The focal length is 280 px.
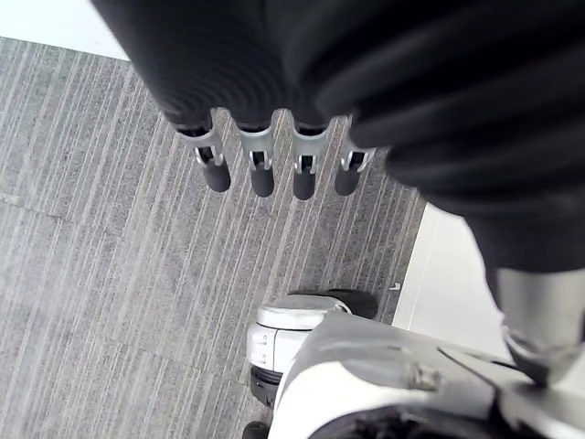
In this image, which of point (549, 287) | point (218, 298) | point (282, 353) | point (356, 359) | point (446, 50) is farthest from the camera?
point (218, 298)

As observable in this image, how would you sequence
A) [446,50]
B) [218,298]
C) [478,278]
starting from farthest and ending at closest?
1. [218,298]
2. [478,278]
3. [446,50]

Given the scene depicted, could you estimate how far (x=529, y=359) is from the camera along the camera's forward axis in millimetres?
103

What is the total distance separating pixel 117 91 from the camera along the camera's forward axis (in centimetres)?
64.1

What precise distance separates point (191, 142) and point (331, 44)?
0.09 m

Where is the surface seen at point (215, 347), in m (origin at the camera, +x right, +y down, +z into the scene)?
(-0.185, 0.257, 0.594)

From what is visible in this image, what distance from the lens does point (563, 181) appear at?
0.06 m

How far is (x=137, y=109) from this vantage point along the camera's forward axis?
636 millimetres

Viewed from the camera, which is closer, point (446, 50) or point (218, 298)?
point (446, 50)

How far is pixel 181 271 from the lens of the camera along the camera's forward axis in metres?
0.61

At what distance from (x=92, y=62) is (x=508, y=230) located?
2.903 ft

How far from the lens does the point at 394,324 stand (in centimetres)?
56.2

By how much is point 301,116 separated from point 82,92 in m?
0.80

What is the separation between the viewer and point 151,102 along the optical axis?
63.4 centimetres

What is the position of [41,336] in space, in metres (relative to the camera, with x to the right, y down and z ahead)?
(-0.586, 0.244, 0.617)

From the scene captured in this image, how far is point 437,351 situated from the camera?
12.3 cm

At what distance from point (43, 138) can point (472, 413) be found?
0.90 meters

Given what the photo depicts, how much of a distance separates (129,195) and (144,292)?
221 mm

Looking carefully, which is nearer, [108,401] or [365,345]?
[365,345]

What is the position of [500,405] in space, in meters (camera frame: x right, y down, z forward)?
(0.068, 0.061, 0.094)

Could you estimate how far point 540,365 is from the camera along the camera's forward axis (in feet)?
0.34

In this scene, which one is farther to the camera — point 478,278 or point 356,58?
point 478,278

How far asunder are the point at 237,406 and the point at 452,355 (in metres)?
0.60
